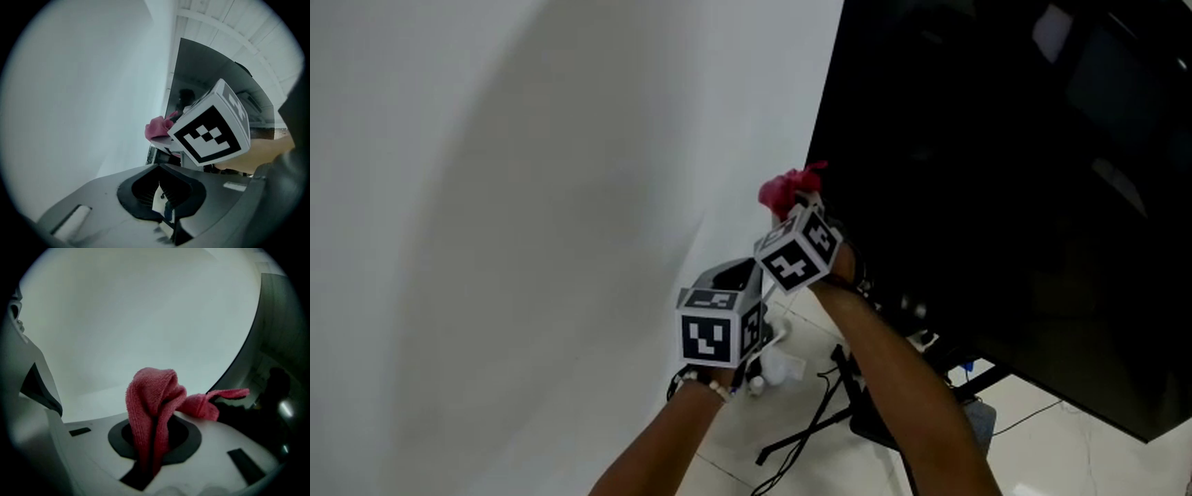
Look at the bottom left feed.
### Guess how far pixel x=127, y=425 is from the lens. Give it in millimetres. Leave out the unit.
62

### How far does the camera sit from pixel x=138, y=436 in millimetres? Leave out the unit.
59

